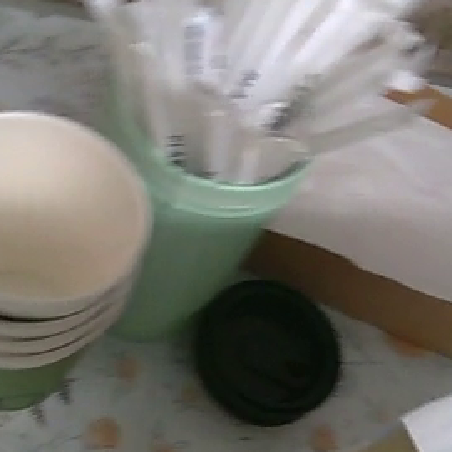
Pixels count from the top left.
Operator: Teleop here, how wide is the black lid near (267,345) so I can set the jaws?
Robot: About 8.8 centimetres.
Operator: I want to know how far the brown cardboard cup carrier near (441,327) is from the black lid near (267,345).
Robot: About 13.0 centimetres.
